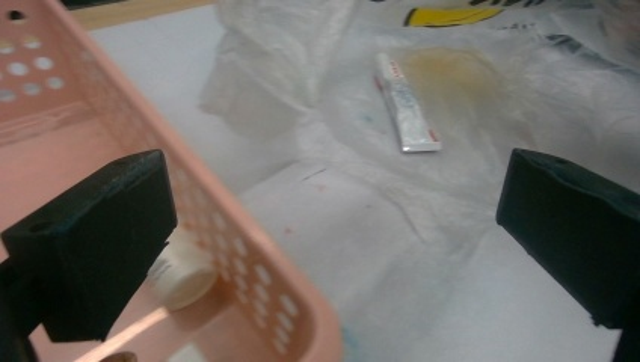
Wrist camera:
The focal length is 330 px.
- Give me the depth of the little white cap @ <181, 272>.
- It's about 155mm away.
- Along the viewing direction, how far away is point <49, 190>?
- Somewhere near 208mm.
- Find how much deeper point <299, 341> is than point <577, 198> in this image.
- The gap is 57mm.
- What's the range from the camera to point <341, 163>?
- It's 256mm away.
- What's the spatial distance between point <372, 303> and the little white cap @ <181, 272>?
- Somewhere around 105mm.
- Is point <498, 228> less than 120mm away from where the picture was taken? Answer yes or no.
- no
